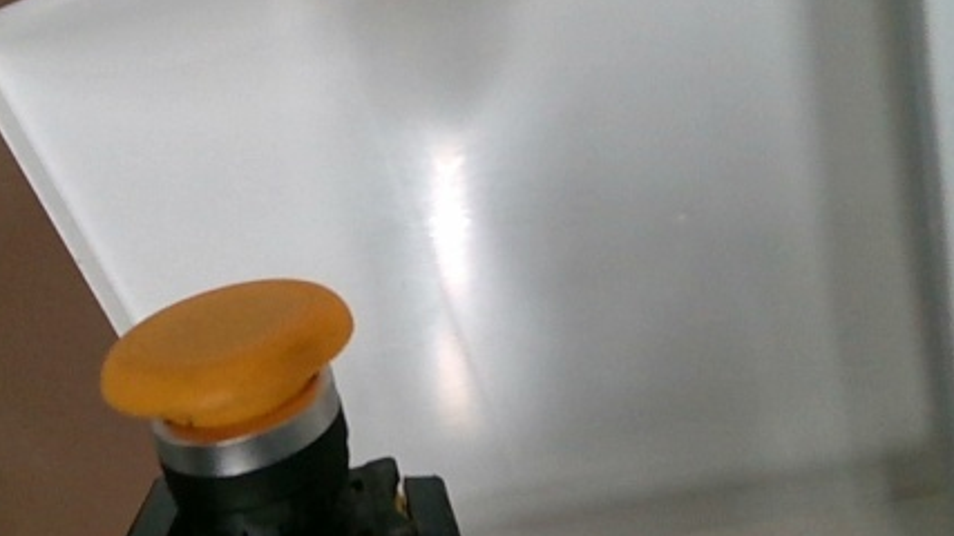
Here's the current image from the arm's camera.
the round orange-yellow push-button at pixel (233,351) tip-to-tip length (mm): 39
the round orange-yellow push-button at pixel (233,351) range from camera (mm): 127
